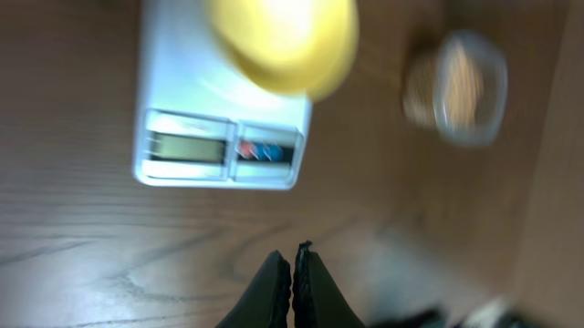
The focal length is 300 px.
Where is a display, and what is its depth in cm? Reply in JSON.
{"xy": [173, 147], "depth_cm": 24.0}
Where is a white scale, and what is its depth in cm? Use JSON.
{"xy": [222, 130], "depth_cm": 25.9}
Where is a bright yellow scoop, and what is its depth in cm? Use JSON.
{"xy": [286, 37], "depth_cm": 25.4}
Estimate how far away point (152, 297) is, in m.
0.269
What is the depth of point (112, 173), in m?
0.235
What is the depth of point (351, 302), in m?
0.430
